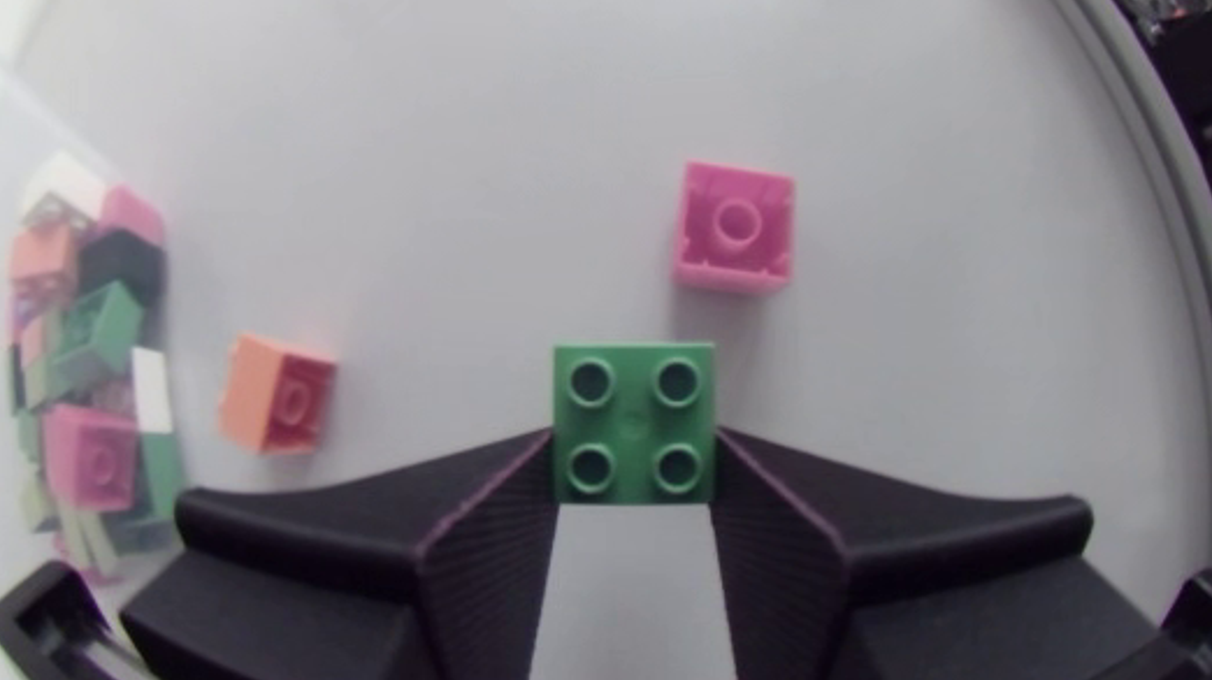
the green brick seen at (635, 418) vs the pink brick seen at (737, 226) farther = pink brick
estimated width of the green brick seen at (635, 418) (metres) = 0.029
